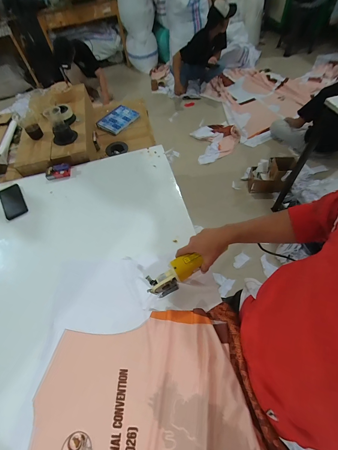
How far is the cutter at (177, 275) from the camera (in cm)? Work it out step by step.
Edge pixels: (147, 291), (202, 257)
Physical span across the view ~ 17.8 cm
Span in the image = sqrt((202 - 147)**2 + (291 - 257)**2) = 65 px
Focal length ~ 220 px
Depth = focal length * physical span / span in the image = 220 * 17.8 / 65 = 60.2 cm
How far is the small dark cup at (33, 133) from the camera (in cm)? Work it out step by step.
Edge pixels: (30, 124), (39, 140)
Physical span across the view ~ 8.0 cm
Span in the image = sqrt((39 - 30)**2 + (140 - 124)**2) = 18 px
Depth = focal length * physical span / span in the image = 220 * 8.0 / 18 = 97.8 cm
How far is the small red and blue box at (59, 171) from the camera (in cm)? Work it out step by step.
Edge pixels: (45, 174), (70, 169)
Physical span across the view ~ 10.6 cm
Span in the image = sqrt((70 - 45)**2 + (174 - 169)**2) = 25 px
Depth = focal length * physical span / span in the image = 220 * 10.6 / 25 = 93.3 cm
